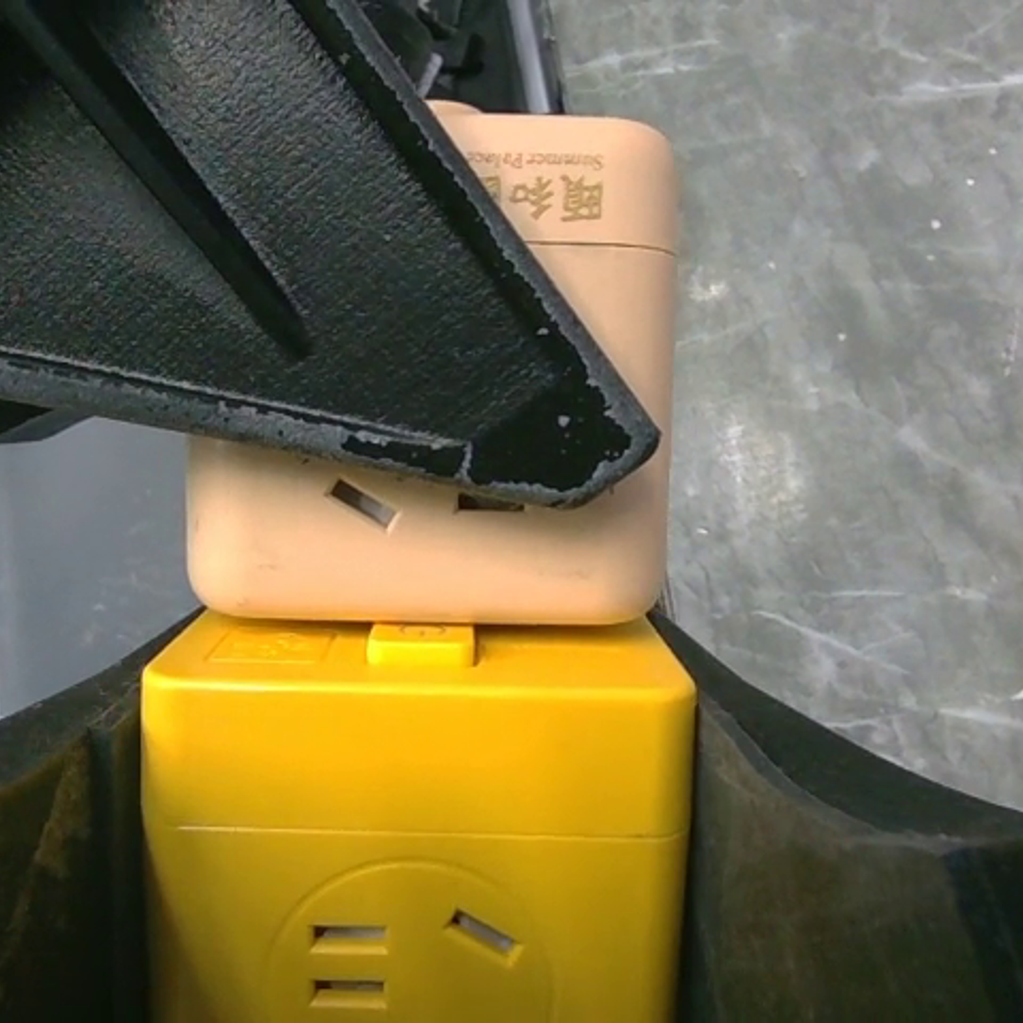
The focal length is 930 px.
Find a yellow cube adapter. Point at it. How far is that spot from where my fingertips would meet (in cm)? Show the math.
Where the fingertips would meet: pixel (432, 623), depth ~ 14.9 cm
Yellow cube adapter: pixel (416, 778), depth ~ 9.2 cm
Ahead = object depth - fingertip depth = 9.2 - 14.9 = -5.7 cm
Right of the fingertips ~ 0.1 cm
Down from the fingertips ~ 0.8 cm
Distance = sqrt(ahead**2 + right**2 + down**2) = sqrt((-5.7)**2 + 0.1**2 + 0.8**2) = 5.8 cm
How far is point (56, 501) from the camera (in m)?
0.615
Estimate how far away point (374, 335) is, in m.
0.090
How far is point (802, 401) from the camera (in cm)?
31.9
